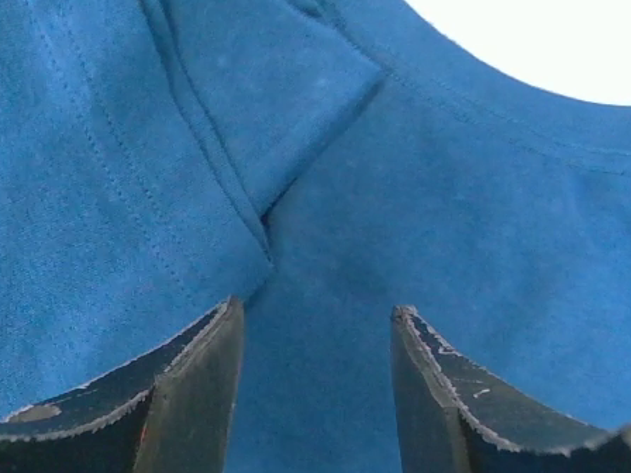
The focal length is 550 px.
<question>camera-to-point (302, 280) minus camera-to-point (196, 337)?</question>
<answer>64 mm</answer>
<question>For this image, determine the depth of the blue t-shirt seen at (523, 262).</question>
<answer>188 mm</answer>
<question>What distance separates point (40, 272) from the camera?</question>
<answer>165 mm</answer>
<question>How far does the camera sit from point (485, 156)?</question>
<answer>193 mm</answer>
